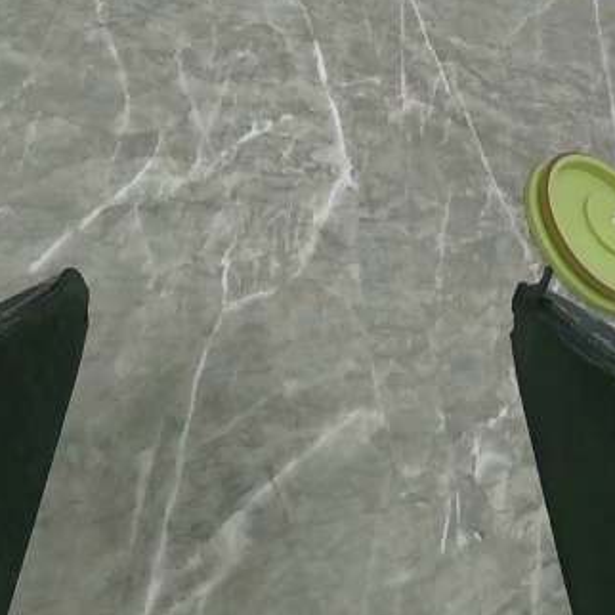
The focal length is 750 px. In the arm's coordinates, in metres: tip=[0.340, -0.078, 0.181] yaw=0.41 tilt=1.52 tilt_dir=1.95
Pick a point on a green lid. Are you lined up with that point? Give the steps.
Green lid: at (593, 230)
Spot straight below the gripper: (83, 493)
Error right in the image ≈ 0.282 m
Error up in the image ≈ 0.201 m
Image right, in the arm's axes = (cos(yaw), sin(yaw)) = (cos(0.41), sin(0.41)) = (0.917, 0.399)
Image up, in the arm's axes = (-sin(yaw), cos(yaw)) = (-0.399, 0.917)
Move = error right × image right + error up × image up = 0.282 × (0.917, 0.399) + 0.201 × (-0.399, 0.917) = (0.178, 0.297) m
New position = tip + move = (0.340, -0.078) + (0.178, 0.297) = (0.518, 0.219) m
Length of the move = √(0.178² + 0.297²) = 0.346 m
Lined up (within 0.02 m)? 0.346 ≥ 0.02, so no
